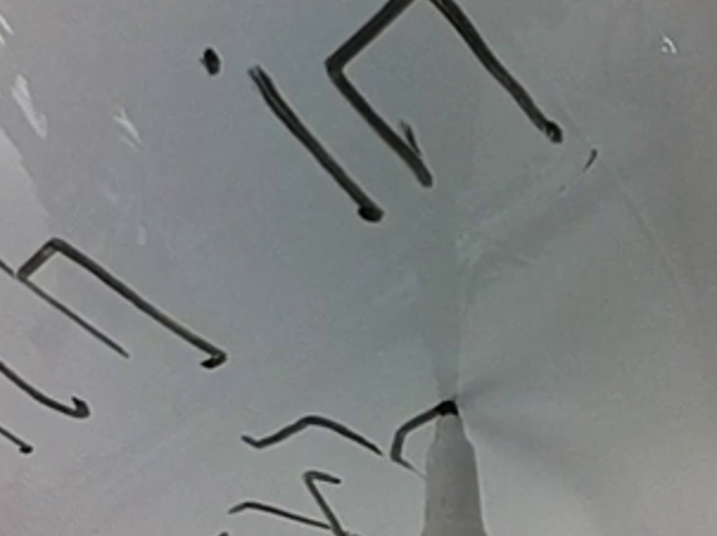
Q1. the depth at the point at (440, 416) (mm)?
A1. About 143mm.

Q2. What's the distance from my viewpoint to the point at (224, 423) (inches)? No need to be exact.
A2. The point at (224, 423) sits about 6in away.

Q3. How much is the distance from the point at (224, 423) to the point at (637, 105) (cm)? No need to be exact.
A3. Approximately 9cm.

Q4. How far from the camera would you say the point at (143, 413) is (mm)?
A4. The point at (143, 413) sits about 151mm away.

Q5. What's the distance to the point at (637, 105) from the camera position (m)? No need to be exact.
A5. Somewhere near 0.10m.

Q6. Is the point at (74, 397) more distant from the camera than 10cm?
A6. yes

